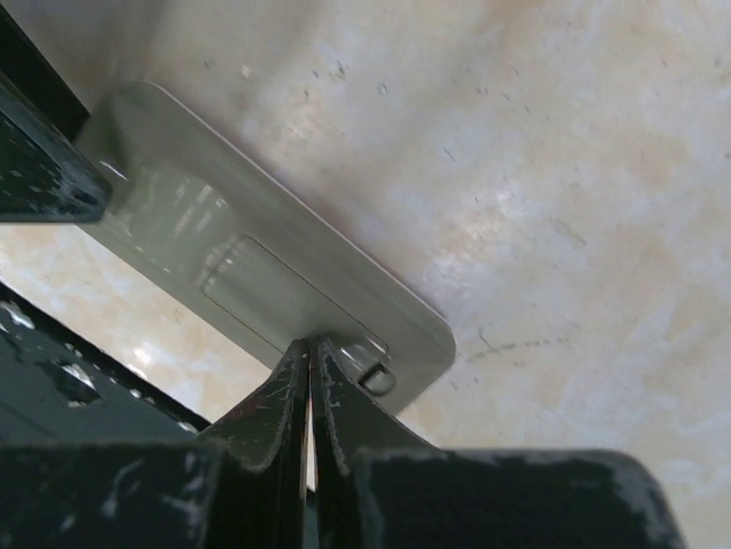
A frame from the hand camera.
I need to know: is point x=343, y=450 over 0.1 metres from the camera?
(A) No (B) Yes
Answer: A
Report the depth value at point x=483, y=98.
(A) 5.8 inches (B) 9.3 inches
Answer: A
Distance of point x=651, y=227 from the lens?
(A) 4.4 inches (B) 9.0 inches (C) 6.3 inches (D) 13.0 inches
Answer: C
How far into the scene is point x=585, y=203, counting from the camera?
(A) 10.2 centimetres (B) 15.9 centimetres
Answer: B
